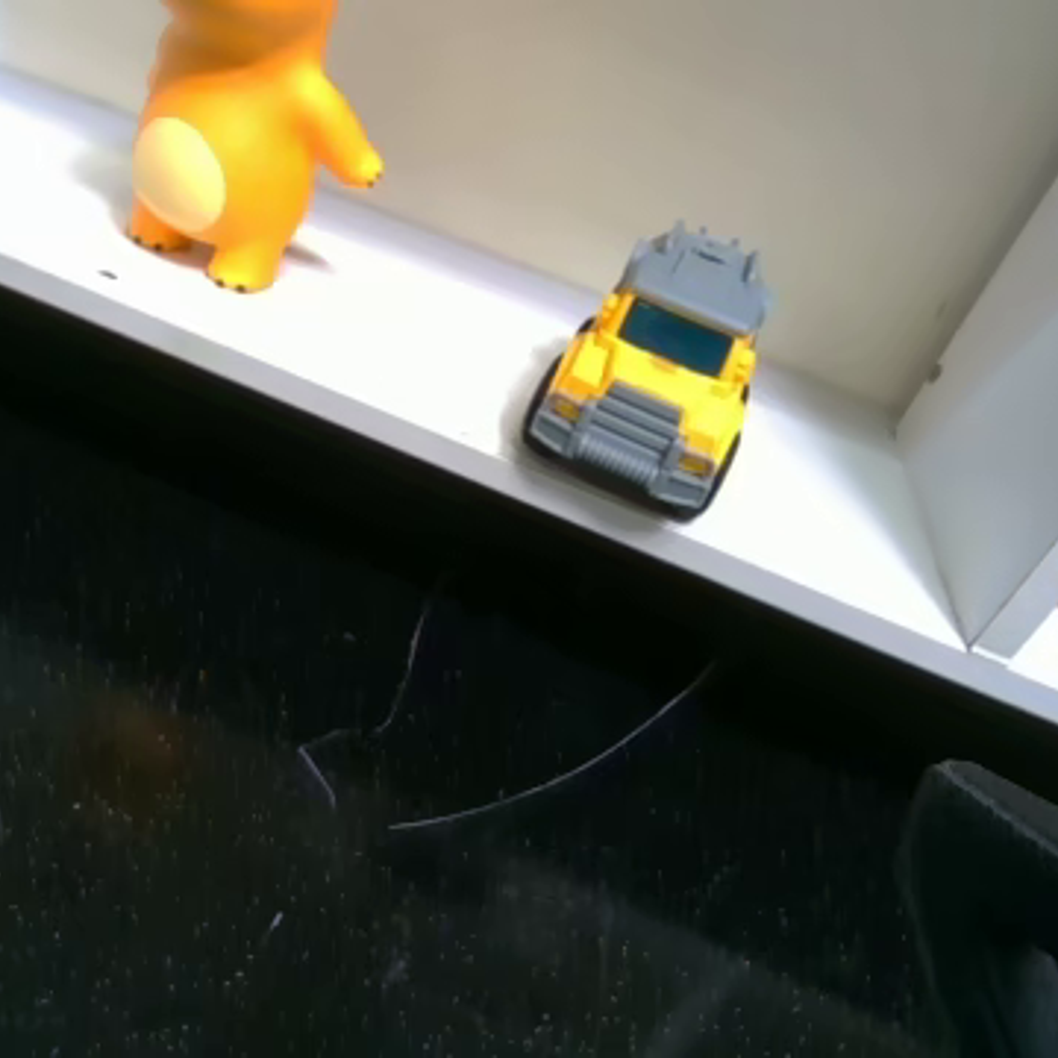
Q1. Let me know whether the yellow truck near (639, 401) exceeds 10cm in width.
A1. no

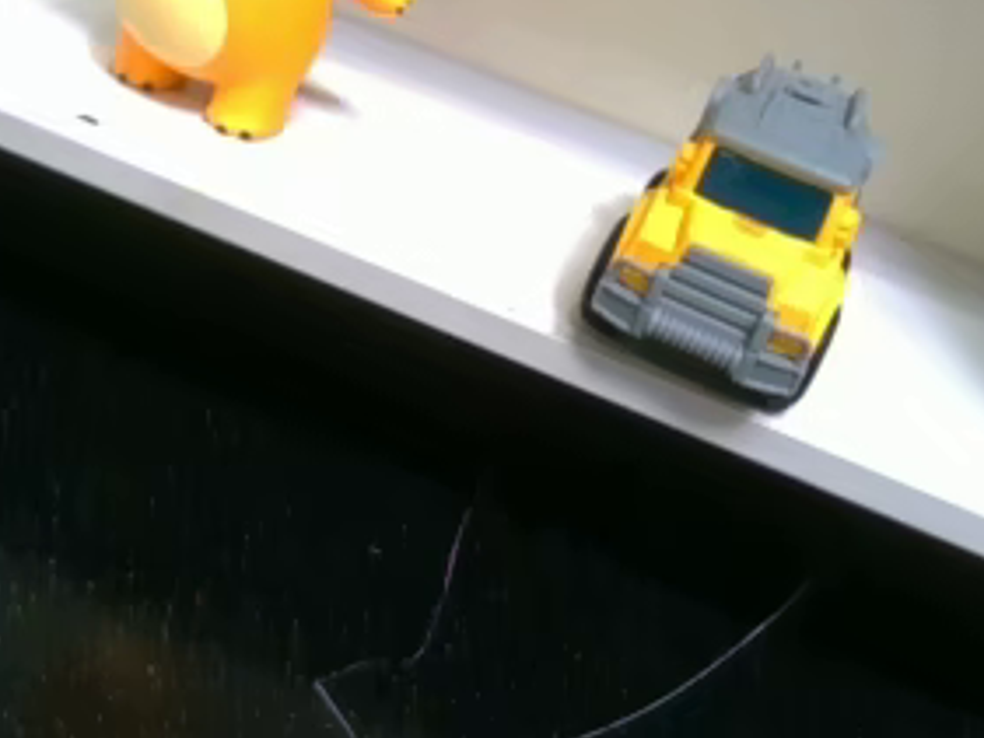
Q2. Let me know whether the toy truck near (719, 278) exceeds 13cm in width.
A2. no

